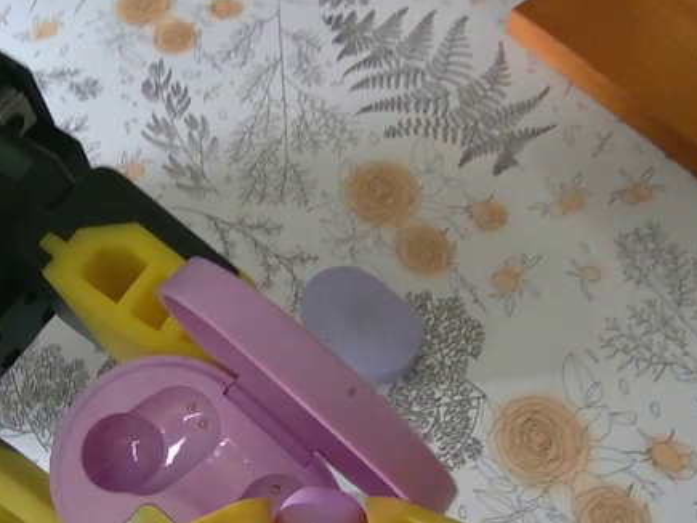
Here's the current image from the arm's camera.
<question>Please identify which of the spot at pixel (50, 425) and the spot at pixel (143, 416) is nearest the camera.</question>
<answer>the spot at pixel (143, 416)</answer>
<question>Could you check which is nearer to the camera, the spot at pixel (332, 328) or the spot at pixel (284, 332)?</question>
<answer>the spot at pixel (284, 332)</answer>
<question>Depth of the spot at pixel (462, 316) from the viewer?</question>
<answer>30.5 cm</answer>
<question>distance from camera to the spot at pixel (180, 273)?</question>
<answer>9.5 cm</answer>
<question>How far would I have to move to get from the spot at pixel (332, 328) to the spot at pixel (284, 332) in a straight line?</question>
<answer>19.0 cm</answer>
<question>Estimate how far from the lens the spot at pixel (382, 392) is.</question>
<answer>28.8 cm</answer>
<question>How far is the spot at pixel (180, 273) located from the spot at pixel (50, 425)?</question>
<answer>23.2 cm</answer>
